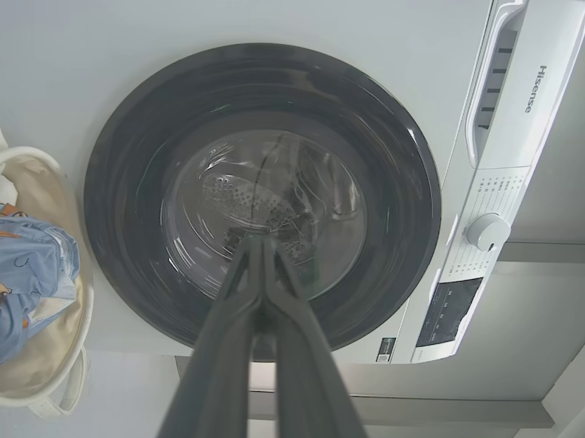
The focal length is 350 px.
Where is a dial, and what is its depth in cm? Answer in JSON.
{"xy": [487, 231], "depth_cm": 49.0}
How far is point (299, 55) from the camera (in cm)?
38.5
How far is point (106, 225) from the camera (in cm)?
47.9
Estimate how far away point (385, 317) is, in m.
0.532
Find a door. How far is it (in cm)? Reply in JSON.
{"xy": [382, 140], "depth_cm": 42.5}
